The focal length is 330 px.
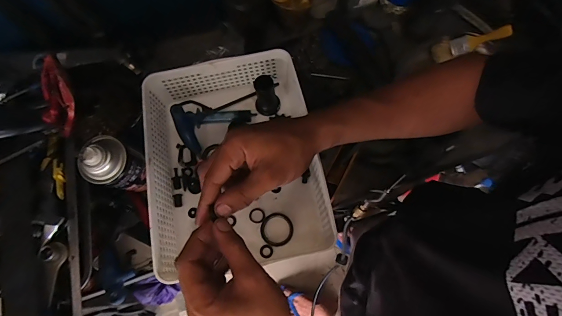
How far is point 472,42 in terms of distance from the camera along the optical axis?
0.636 meters

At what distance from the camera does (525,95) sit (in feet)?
0.997

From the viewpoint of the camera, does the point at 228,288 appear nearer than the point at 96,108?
Yes

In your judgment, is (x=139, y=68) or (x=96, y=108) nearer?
(x=96, y=108)

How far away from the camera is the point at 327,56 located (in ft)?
2.105

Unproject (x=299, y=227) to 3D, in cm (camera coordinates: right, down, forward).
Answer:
(3.0, 11.0, 51.7)

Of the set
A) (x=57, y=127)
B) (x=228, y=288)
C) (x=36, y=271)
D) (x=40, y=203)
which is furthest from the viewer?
(x=57, y=127)

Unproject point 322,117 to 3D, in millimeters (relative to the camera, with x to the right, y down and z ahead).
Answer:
(43, -41, 334)

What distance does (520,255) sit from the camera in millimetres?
223

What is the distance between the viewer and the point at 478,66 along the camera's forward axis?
1.148 ft

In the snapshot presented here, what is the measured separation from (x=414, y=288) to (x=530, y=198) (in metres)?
0.151

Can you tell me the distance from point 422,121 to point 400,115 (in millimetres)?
36

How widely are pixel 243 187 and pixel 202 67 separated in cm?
29.9

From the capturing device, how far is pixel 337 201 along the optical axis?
0.558 metres

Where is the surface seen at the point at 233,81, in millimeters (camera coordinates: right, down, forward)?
(-84, -135, 578)

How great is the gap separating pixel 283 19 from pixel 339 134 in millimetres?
402

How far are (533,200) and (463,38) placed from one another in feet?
1.665

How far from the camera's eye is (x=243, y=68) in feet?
1.815

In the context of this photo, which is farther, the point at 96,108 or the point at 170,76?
the point at 170,76

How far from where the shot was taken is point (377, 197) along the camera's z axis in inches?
21.98

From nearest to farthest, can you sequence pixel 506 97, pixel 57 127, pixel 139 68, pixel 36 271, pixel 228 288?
pixel 228 288 → pixel 506 97 → pixel 36 271 → pixel 57 127 → pixel 139 68

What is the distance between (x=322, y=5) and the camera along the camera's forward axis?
65.0 cm

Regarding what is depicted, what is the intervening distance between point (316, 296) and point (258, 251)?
0.870 m
